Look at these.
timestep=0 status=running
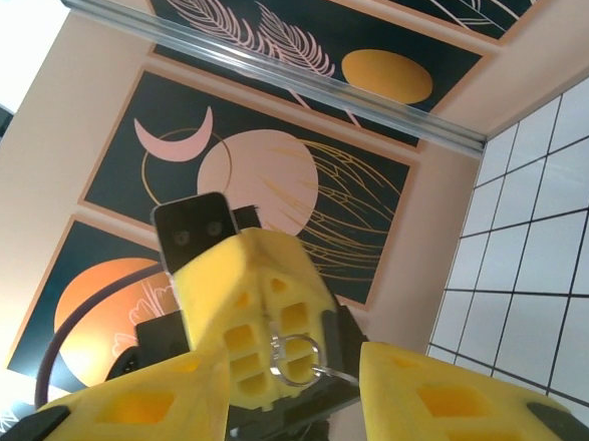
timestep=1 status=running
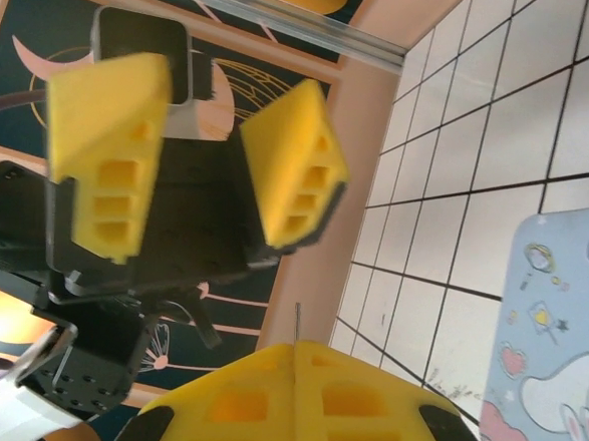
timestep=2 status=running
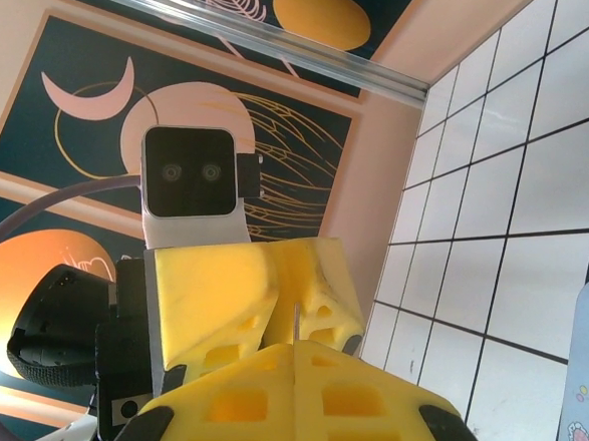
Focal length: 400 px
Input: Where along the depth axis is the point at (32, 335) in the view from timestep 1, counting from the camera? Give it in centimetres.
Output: 68.8 cm
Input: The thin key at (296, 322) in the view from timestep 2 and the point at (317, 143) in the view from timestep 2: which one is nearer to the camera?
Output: the thin key at (296, 322) in the view from timestep 2
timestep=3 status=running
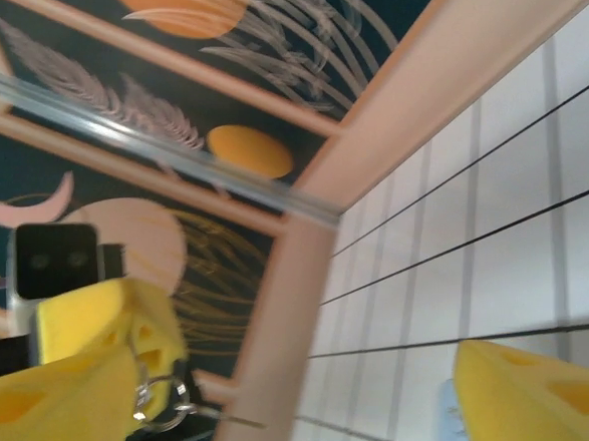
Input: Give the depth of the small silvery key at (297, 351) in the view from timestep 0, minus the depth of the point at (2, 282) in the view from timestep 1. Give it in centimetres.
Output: -8.7 cm
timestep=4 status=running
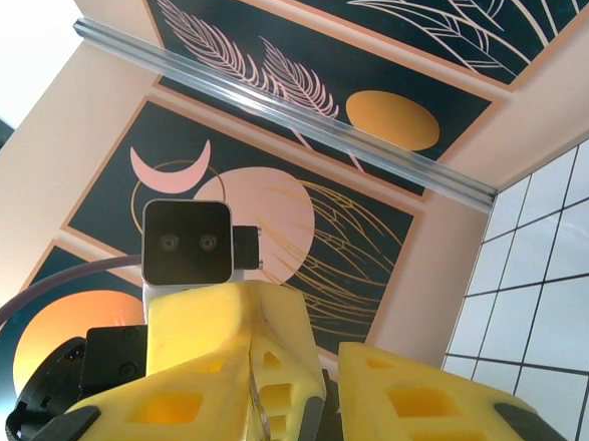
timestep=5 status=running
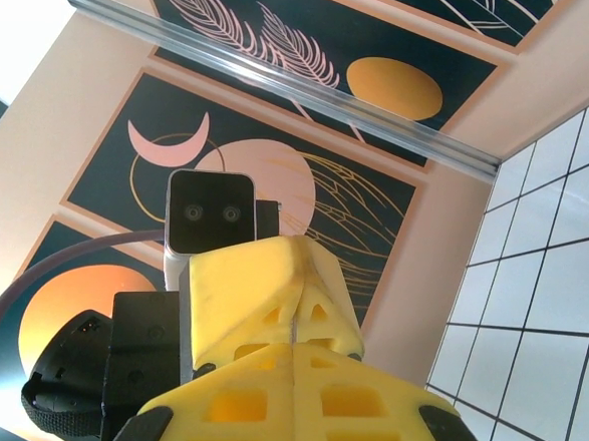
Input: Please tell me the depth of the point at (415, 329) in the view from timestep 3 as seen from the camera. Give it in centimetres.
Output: 44.2 cm
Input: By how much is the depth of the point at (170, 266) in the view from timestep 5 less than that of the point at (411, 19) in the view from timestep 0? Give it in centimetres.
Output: 40.5 cm
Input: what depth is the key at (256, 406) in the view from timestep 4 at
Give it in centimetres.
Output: 10.0 cm
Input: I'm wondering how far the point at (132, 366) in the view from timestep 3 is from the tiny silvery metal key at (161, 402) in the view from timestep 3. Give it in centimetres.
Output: 7.7 cm
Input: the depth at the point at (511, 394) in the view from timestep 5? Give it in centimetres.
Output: 41.9 cm
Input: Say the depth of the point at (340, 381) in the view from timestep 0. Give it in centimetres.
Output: 15.5 cm
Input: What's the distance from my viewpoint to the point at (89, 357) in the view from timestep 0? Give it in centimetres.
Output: 74.5 cm
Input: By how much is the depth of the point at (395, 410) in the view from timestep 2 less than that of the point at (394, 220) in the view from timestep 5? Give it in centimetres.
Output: 70.4 cm
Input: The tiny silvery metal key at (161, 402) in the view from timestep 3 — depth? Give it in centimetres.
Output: 15.8 cm
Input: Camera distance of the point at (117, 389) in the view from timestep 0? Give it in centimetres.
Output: 6.9 cm
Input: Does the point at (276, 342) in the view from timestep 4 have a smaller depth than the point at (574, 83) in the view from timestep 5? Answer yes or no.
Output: yes
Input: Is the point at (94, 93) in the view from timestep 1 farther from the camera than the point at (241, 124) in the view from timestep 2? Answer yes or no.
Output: no
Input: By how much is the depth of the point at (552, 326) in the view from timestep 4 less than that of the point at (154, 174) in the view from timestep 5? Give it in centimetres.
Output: 33.9 cm
